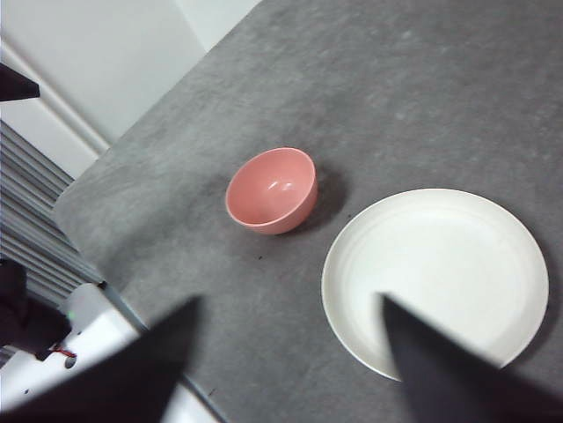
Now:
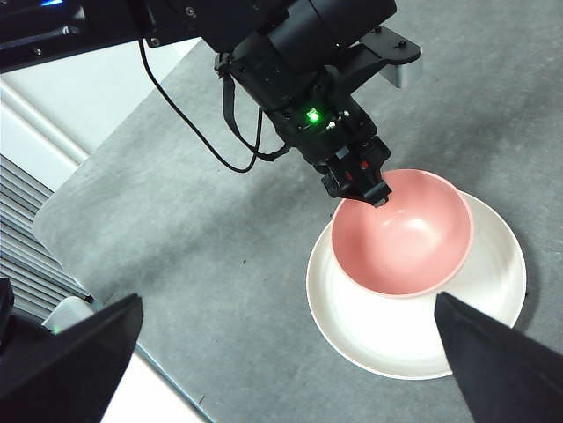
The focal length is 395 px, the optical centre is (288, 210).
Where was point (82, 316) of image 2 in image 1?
[96, 304]
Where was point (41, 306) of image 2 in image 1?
[56, 291]
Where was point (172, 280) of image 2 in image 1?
[188, 272]
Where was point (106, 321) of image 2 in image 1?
on the gripper
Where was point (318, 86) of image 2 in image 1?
moved
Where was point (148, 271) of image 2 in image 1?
[164, 262]
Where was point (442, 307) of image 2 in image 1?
on the gripper
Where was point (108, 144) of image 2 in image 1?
[130, 135]
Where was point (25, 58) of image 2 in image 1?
moved
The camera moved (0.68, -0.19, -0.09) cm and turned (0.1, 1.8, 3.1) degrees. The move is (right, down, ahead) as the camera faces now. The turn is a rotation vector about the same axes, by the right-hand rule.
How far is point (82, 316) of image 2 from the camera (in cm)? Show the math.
In image 1: (96, 304)
Lens distortion: small
Corrected for the turn = (96, 304) rotated by (-0.1, -1.8, -3.1) degrees = (86, 317)
Disparity in x = 86 − 82 = 4 px, too small to triangulate
Estimated depth ≈ 55.6 cm
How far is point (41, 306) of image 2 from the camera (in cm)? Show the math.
In image 1: (56, 291)
Lens distortion: small
Corrected for the turn = (56, 291) rotated by (-0.1, -1.8, -3.1) degrees = (44, 306)
Disparity in x = 44 − 41 = 3 px, too small to triangulate
Estimated depth ≈ 142.2 cm
